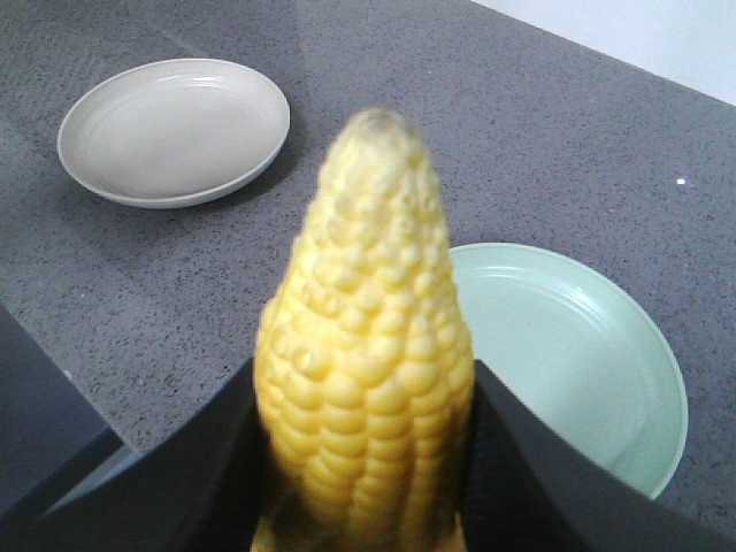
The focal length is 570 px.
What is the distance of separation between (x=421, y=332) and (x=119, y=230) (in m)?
0.422

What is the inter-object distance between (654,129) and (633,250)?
0.518ft

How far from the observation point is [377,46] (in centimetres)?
62.6

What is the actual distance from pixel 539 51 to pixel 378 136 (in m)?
0.601

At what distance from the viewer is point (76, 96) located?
0.570m

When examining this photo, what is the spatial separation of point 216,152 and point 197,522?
474 millimetres

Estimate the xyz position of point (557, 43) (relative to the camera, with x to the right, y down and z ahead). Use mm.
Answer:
(208, -234, 626)

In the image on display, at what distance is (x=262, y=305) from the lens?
1.332 feet

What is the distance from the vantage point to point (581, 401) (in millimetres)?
358

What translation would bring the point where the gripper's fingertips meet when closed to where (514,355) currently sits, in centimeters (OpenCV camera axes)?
(9.8, 3.5, 25.6)

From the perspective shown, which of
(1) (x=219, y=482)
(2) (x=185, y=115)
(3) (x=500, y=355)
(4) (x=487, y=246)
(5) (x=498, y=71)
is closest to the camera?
(1) (x=219, y=482)

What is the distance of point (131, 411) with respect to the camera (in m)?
0.356

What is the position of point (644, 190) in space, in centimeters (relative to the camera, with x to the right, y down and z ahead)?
(23.4, -5.6, 48.3)

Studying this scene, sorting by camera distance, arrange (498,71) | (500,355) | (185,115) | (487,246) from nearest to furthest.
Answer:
(500,355) < (487,246) < (185,115) < (498,71)

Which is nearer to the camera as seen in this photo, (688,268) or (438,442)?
(438,442)

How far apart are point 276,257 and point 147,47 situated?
34.2cm

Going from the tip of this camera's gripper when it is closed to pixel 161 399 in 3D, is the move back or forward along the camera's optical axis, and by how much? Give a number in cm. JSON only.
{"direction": "forward", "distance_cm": 24.1}

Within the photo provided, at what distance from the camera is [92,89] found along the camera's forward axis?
526 mm

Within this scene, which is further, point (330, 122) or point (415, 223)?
point (330, 122)

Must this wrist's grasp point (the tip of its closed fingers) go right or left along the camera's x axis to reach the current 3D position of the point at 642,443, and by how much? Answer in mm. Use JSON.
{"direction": "right", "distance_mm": 161}

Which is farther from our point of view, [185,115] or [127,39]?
[127,39]

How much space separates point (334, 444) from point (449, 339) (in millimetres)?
24

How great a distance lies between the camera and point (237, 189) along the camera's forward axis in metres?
0.459

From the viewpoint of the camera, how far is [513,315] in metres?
0.395

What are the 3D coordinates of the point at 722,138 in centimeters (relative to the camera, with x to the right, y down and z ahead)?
(32.5, -10.8, 52.3)

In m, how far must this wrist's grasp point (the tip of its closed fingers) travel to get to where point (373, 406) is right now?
0.036

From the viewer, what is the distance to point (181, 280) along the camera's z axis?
1.383 ft
